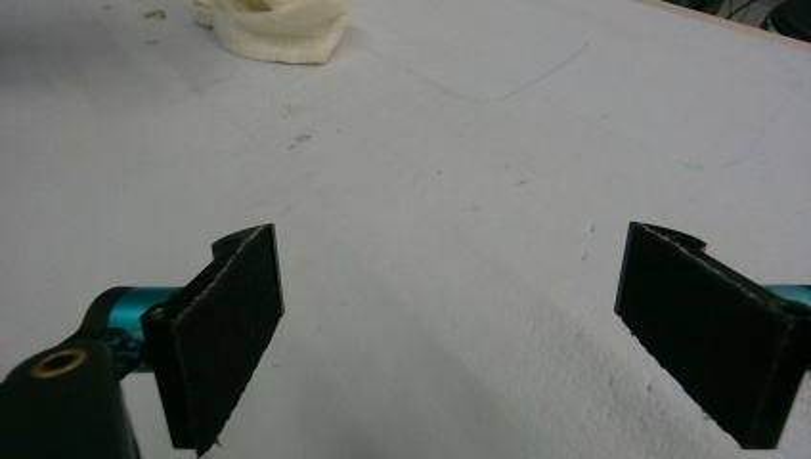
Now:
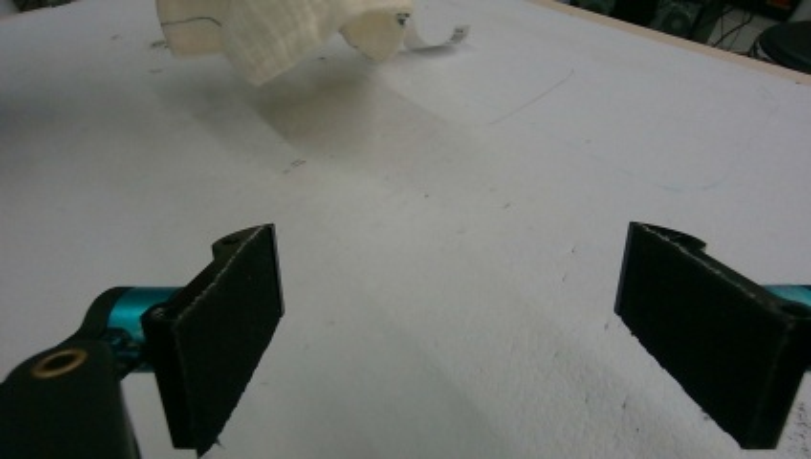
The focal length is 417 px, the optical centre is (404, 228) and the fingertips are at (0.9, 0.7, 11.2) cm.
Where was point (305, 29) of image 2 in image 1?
out of view
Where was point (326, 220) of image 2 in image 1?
[334, 197]
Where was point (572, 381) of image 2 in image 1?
[595, 363]
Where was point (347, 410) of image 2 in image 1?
[361, 394]
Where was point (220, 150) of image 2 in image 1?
[221, 124]
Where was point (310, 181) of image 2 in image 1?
[317, 156]
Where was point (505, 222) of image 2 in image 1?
[521, 199]
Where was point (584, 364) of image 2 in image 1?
[607, 345]
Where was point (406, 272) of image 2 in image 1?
[419, 251]
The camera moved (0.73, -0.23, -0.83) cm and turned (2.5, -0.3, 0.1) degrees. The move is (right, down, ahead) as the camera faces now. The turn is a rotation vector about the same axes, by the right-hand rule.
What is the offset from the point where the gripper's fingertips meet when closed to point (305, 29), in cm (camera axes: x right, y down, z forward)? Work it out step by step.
In image 1: out of view, so can't triangulate
Depth by eye ≈ 22.6 cm
Right of the camera = (x − centre x) × depth ÷ focal length = (305 − 404) × 22.6 ÷ 417 = -5.4 cm
Down from the camera = (y − centre y) × depth ÷ focal length = (29 − 228) × 22.6 ÷ 417 = -10.8 cm
Offset = (right, down, depth) − fingertips = (-5.4, -10.8, 22.6) − (0.9, 0.7, 11.2) = (-6.3, -11.5, 11.4) cm
Between the fingers? no
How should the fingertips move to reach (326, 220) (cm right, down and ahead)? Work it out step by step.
In image 1: (334, 197)
Lens distortion: small, but the shift is too small to rely on once the turn is undone
Depth by eye ≈ 21.8 cm
Right of the camera = (x − centre x) × depth ÷ focal length = (326 − 404) × 21.8 ÷ 417 = -4.1 cm
Down from the camera = (y − centre y) × depth ÷ focal length = (220 − 228) × 21.8 ÷ 417 = -0.4 cm
Offset = (right, down, depth) − fingertips = (-4.1, -0.4, 21.8) − (0.9, 0.7, 11.2) = (-5.0, -1.1, 10.6) cm
Between the fingers? no
